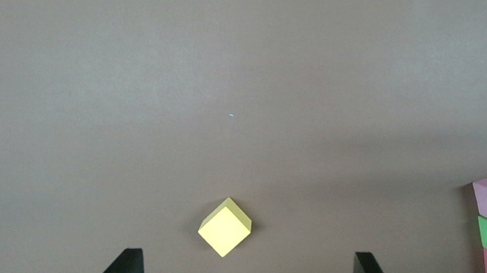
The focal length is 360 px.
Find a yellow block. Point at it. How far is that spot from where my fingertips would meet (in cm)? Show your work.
Where the fingertips would meet: at (249, 270), depth ≈ 16.4 cm
Yellow block: at (225, 227), depth ≈ 57.9 cm
Ahead = object depth - fingertip depth = 57.9 - 16.4 = 41.5 cm
Right of the fingertips ≈ -6.5 cm
Down from the fingertips ≈ 8.8 cm
Total distance = √(ahead² + right² + down²) = √(41.5² + (-6.5)² + 8.8²) = 42.9 cm
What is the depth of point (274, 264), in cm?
64.9
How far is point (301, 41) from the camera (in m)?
0.614
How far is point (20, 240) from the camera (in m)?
0.632
